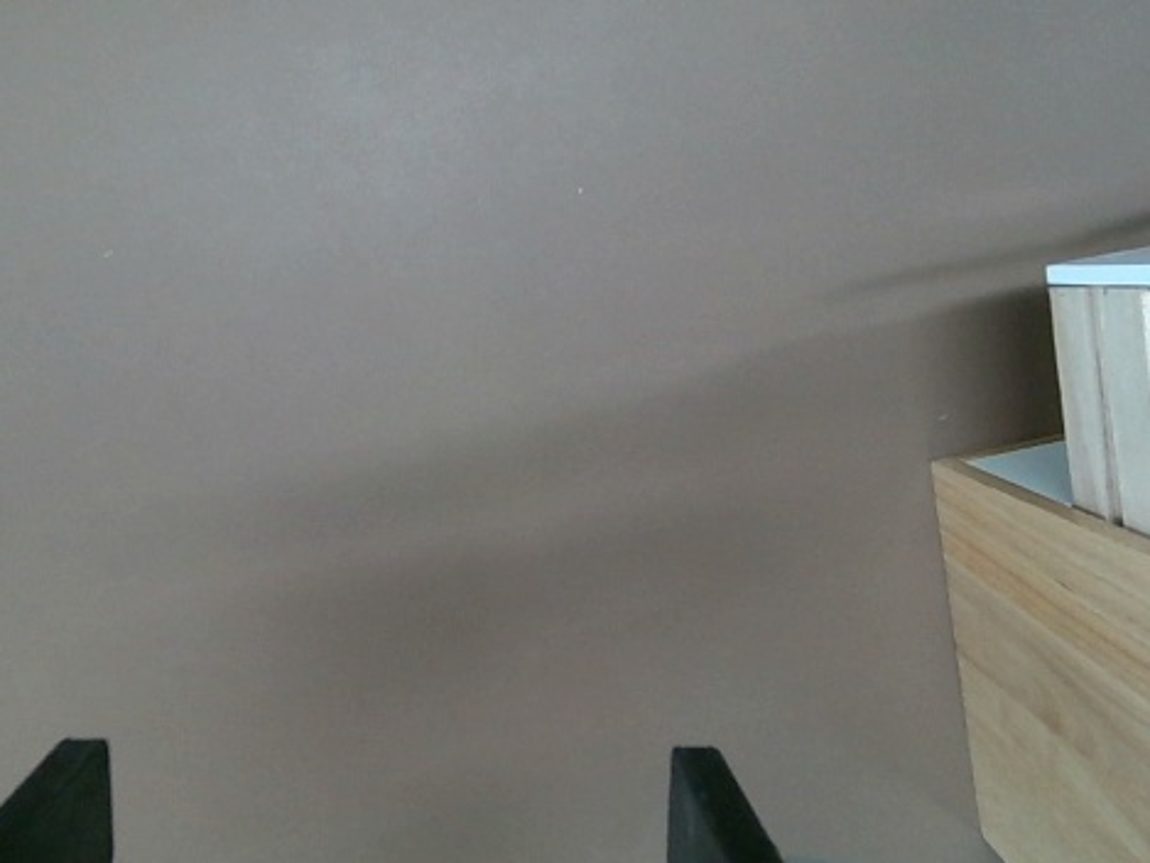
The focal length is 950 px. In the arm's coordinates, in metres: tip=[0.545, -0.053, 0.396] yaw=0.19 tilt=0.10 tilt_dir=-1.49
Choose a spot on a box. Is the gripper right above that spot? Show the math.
Box: at (1141, 319)
Going straight down, the gripper lands at: (443, 385)
Offset right in the image ≈ 0.295 m
Offset up in the image ≈ 0.050 m
Image right, in the arm's axes = (cos(yaw), sin(yaw)) = (cos(0.19), sin(0.19)) = (0.982, 0.189)
Image up, in the arm's axes = (-sin(yaw), cos(yaw)) = (-0.189, 0.982)
Move = offset right × image right + offset up × image up = 0.295 × (0.982, 0.189) + 0.050 × (-0.189, 0.982) = (0.280, 0.105) m
New position = tip + move = (0.545, -0.053) + (0.280, 0.105) = (0.825, 0.052) m
Length of the move = √(0.280² + 0.105²) = 0.299 m
Lined up (within 0.02 m)? 0.299 ≥ 0.02, so no
